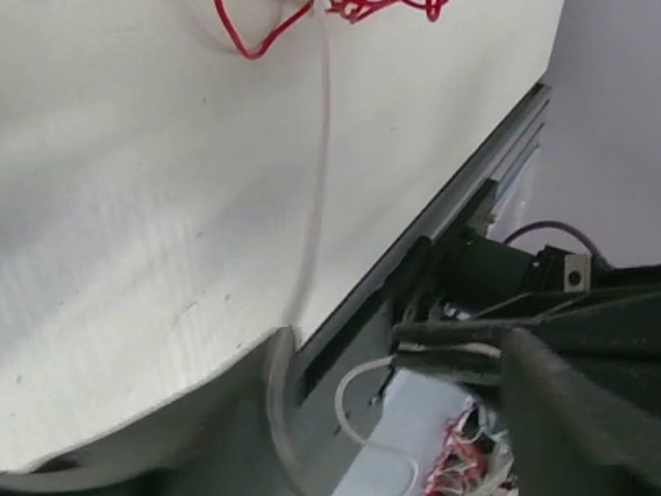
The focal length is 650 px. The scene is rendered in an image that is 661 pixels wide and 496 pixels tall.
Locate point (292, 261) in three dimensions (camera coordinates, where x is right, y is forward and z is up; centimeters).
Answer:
(-1.5, 27.5, -0.6)

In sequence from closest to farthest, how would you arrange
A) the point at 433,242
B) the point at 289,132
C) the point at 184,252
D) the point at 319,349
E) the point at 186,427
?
the point at 186,427, the point at 184,252, the point at 289,132, the point at 319,349, the point at 433,242

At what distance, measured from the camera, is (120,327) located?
7.50 inches

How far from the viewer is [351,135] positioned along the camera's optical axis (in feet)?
0.928

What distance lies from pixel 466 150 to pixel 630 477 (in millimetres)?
421

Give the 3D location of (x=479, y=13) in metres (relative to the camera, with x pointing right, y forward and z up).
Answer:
(0.090, 0.381, 0.140)

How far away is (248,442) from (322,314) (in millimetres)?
231

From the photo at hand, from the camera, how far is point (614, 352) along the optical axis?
0.183 metres

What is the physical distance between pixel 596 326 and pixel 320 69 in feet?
0.436

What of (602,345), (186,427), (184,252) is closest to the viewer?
(186,427)

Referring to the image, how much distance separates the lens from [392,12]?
276mm

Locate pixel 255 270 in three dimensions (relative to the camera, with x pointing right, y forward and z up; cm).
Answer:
(-2.8, 25.0, -0.9)

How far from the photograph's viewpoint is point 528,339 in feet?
0.429

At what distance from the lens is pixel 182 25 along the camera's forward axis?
0.170 m

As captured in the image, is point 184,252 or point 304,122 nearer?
point 184,252

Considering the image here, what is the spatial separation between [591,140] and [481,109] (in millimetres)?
304

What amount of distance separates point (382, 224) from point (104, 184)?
21.0 centimetres

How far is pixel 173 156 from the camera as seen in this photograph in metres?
0.185

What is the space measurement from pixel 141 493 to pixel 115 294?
13.2 cm

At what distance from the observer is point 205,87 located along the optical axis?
0.612 ft

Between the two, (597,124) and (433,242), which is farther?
(597,124)

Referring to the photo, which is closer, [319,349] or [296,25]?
[296,25]

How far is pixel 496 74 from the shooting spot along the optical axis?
18.39 inches
